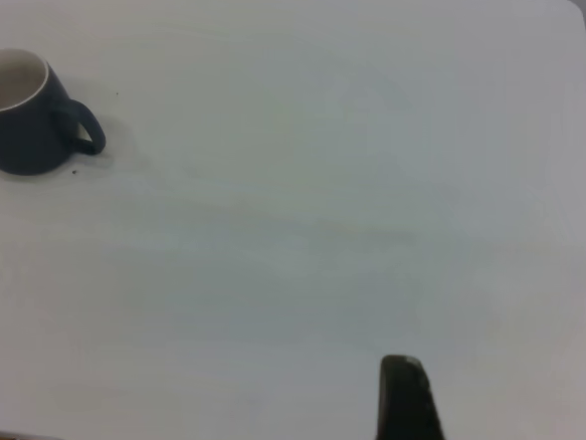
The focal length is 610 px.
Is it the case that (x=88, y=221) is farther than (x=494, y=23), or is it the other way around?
(x=494, y=23)

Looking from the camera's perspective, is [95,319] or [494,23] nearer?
[95,319]

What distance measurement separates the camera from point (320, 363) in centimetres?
46.8

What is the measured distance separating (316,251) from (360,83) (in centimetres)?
19.9

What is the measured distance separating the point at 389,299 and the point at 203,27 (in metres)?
0.361

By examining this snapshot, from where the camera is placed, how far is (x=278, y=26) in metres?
0.663

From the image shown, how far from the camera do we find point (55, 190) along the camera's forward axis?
549 millimetres

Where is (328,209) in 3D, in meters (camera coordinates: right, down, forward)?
(0.031, -0.009, 0.541)

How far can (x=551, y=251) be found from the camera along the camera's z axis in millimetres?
523

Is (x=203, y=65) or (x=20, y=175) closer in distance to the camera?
(x=20, y=175)

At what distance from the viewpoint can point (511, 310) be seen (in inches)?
19.43

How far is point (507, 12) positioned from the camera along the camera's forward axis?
2.223ft

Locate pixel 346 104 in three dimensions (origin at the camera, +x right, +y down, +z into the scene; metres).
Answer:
(0.052, -0.114, 0.606)

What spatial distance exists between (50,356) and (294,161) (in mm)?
265

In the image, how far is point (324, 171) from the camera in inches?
22.20

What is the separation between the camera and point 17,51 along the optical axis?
1.712 feet

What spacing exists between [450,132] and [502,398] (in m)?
0.254

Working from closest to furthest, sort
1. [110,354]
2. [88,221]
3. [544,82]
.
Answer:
[110,354] < [88,221] < [544,82]

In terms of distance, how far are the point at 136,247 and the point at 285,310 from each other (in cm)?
14.0

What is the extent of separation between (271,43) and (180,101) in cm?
12.1

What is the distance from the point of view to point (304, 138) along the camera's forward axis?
0.583 meters

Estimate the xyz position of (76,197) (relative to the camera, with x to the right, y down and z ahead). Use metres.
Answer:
(-0.192, -0.020, 0.545)

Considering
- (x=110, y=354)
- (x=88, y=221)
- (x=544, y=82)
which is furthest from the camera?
(x=544, y=82)
